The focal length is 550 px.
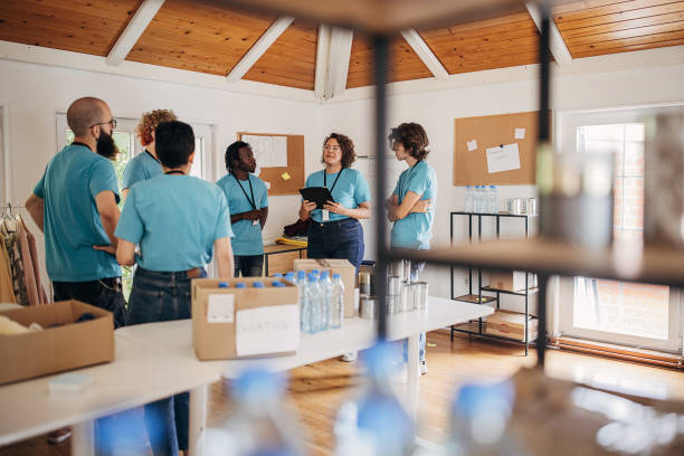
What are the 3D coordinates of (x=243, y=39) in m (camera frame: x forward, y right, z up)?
(4.71, -0.84, 1.60)

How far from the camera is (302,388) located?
12.0ft

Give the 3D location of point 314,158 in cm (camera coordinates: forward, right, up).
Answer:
(607, -30, 77)

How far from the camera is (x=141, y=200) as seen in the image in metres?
2.16

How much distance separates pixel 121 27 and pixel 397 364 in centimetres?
319

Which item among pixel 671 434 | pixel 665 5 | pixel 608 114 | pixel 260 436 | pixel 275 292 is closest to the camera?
pixel 671 434

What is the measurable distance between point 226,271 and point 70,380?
851 millimetres

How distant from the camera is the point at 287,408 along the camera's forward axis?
10.9 feet

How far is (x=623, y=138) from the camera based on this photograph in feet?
14.4

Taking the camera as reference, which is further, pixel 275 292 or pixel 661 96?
pixel 661 96

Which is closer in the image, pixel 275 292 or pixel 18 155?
pixel 275 292

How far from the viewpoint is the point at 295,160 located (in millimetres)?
5844

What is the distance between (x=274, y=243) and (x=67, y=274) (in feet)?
10.2

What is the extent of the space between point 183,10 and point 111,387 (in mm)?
3346

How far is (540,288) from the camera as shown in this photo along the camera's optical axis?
3.29 ft

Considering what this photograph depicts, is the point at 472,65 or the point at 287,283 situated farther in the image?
the point at 472,65

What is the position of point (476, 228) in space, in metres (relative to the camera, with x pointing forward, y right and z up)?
(5.05, 1.23, -0.01)

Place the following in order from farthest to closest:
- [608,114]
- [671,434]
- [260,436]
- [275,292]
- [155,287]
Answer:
[608,114] → [155,287] → [275,292] → [260,436] → [671,434]

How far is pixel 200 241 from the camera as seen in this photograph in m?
2.25

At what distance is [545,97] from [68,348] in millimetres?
1522

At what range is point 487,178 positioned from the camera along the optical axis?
4.93 m

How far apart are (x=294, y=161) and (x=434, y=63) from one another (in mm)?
1790

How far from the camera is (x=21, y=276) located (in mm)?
3096
